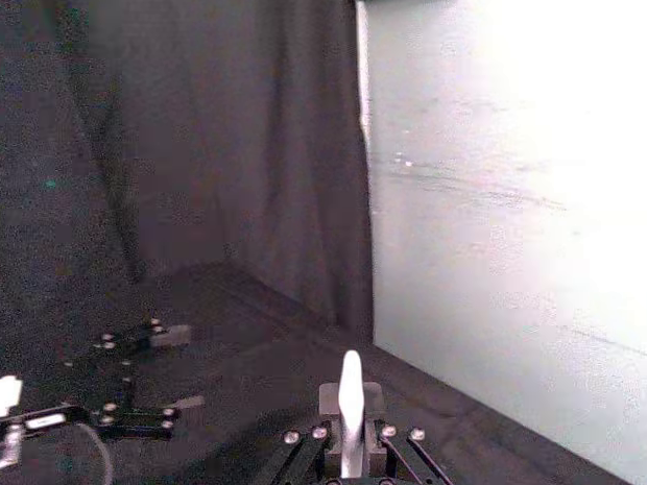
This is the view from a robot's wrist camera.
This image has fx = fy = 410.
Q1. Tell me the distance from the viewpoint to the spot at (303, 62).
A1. Roughly 779 millimetres

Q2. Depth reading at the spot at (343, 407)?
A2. Roughly 143 millimetres

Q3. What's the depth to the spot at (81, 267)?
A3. Roughly 727 millimetres

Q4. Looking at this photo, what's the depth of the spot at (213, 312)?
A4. Roughly 667 millimetres

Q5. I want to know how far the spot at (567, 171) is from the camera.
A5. Roughly 594 millimetres

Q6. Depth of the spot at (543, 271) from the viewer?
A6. Roughly 662 millimetres

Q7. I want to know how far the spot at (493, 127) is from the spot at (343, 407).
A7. Roughly 626 millimetres

